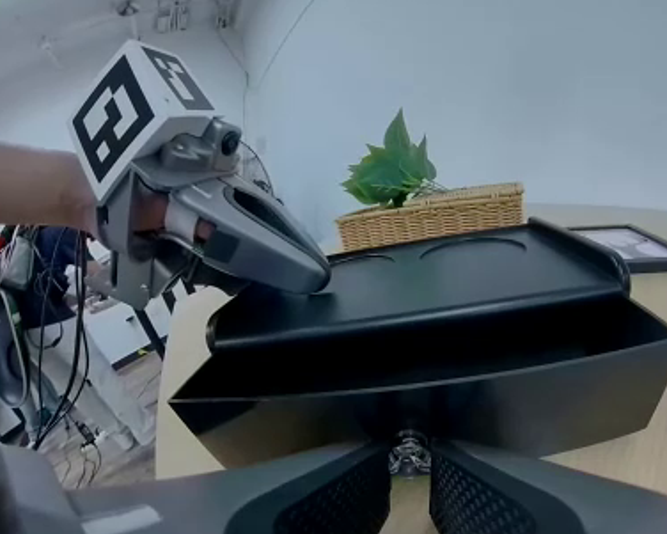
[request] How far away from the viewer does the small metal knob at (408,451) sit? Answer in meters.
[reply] 0.090 meters
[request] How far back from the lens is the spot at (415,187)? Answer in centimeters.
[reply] 44.0 centimeters
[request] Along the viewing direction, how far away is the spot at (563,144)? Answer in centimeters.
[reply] 56.6 centimeters
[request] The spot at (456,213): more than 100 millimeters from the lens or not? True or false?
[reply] true
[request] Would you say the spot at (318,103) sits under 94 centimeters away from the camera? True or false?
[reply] false
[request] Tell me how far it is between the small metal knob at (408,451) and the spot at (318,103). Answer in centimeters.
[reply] 192.6 centimeters
